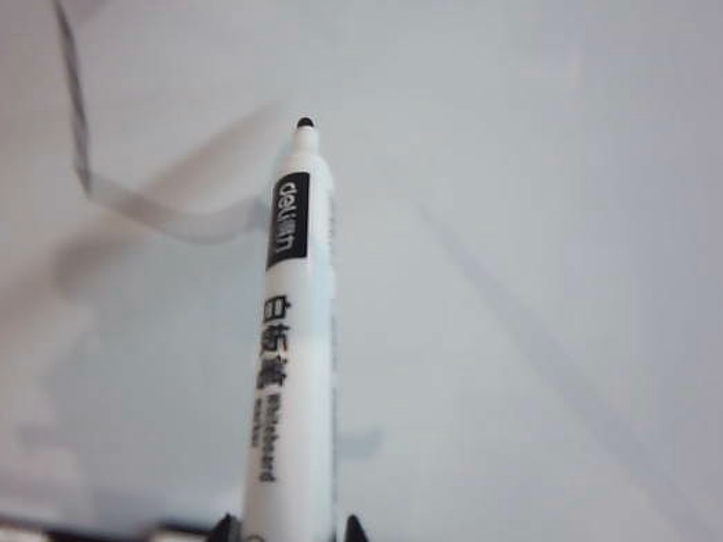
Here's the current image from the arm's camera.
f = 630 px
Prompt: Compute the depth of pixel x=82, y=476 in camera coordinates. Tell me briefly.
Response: The depth is 0.391 m.

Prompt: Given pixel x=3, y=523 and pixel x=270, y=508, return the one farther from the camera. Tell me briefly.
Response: Pixel x=3, y=523 is more distant.

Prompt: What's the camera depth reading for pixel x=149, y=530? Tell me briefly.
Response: Roughly 0.435 m from the viewpoint.

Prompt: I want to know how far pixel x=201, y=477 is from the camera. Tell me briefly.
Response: Approximately 0.374 m.

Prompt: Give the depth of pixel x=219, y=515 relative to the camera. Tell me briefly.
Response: 0.406 m or so.

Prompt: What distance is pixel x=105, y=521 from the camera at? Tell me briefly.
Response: It's roughly 0.434 m from the lens.

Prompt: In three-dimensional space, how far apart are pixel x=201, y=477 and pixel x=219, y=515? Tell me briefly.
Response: Straight line: 0.048 m.

